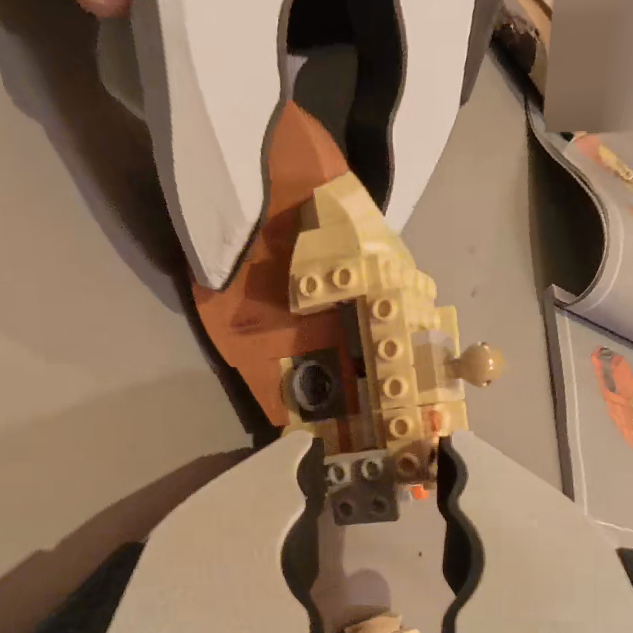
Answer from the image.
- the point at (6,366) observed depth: 14.4 centimetres
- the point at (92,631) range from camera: 7.4 centimetres
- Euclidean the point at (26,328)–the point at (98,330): 1.5 centimetres
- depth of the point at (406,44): 16.6 centimetres
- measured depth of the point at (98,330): 15.9 centimetres
